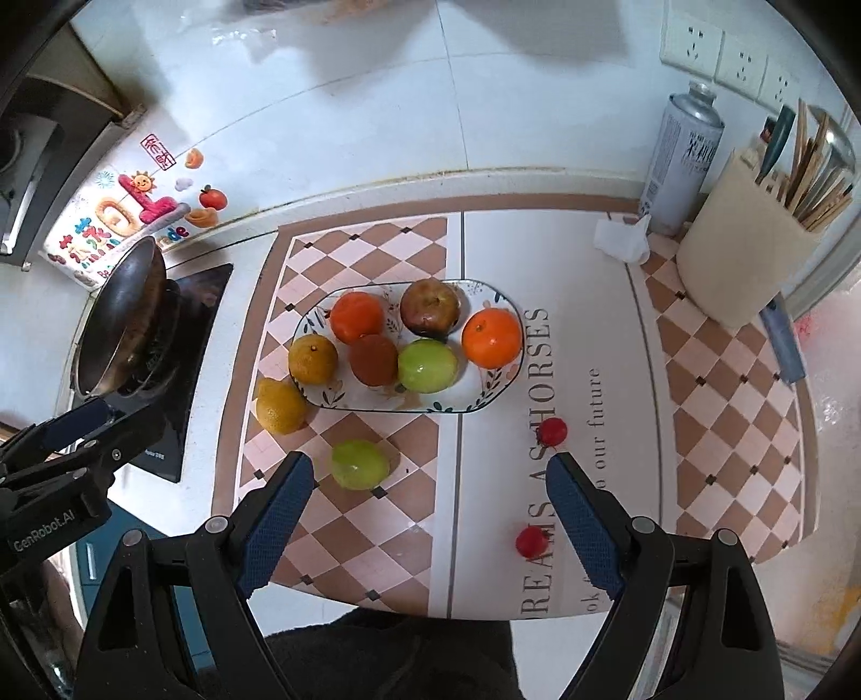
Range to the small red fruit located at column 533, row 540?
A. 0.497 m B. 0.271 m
B. 0.271 m
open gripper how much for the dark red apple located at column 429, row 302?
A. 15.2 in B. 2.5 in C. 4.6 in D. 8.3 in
B. 2.5 in
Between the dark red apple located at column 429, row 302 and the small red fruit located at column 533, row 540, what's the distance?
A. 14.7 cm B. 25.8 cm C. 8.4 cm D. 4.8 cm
B. 25.8 cm
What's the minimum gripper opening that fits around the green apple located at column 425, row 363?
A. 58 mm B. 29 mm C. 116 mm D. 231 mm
A. 58 mm
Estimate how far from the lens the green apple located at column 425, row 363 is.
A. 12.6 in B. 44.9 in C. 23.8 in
A. 12.6 in
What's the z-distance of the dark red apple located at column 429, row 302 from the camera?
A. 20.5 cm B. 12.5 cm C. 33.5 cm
C. 33.5 cm
